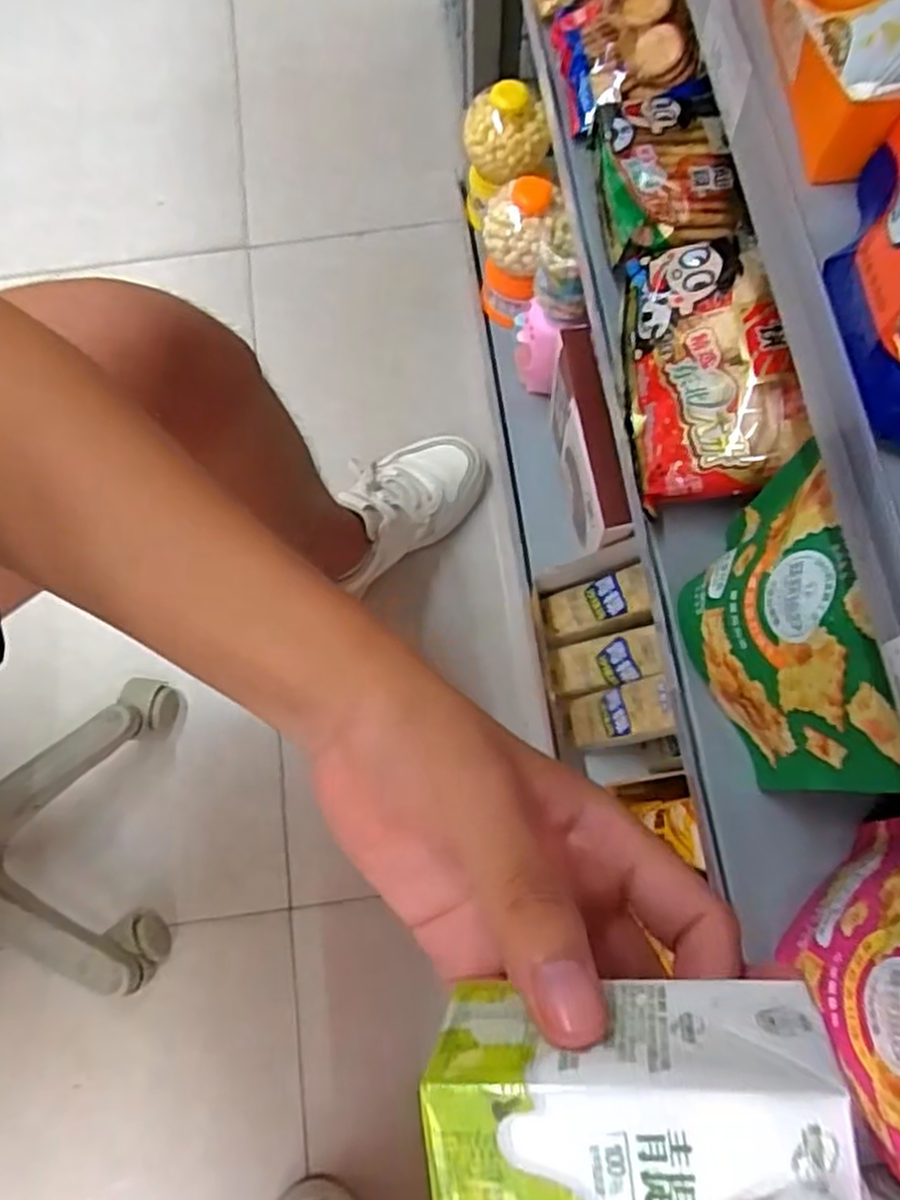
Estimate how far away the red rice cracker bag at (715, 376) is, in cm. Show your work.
Edge pixels: (683, 245), (731, 496)
True size ≈ 15.2 cm
Size in pixels = sqrt((731 - 683)^2 + (496 - 245)^2) = 256 px
Focal length ≈ 770 px
Distance = focal length * true size / size in pixels = 770 * 15.2 / 256 = 45.7 cm
